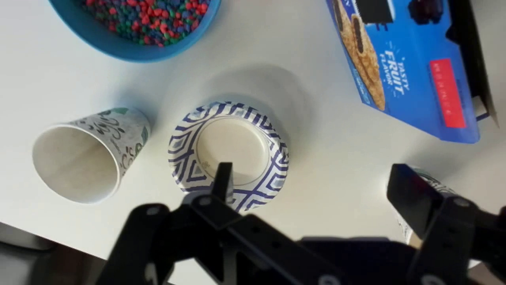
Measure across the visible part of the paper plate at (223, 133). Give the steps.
Physical size ≈ 14.8 cm
Opposite edges: (173, 132), (286, 174)
Size in the image = √((286 − 173)² + (174 − 132)²) = 121 px
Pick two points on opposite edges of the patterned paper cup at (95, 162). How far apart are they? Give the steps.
Physical size ≈ 8.5 cm
Opposite edges: (83, 117), (106, 197)
Size in the image = √((106 − 83)² + (197 − 117)²) = 83 px
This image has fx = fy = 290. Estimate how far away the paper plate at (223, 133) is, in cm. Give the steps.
Distance = focal length × physical size / size in the image = 290 × 14.8 / 121 = 35.5 cm
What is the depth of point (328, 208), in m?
0.422
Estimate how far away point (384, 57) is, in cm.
24.2
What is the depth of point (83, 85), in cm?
37.1
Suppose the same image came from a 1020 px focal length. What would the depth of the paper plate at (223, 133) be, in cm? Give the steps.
Distance = focal length × physical size / size in the image = 1020 × 14.8 / 121 = 124.8 cm
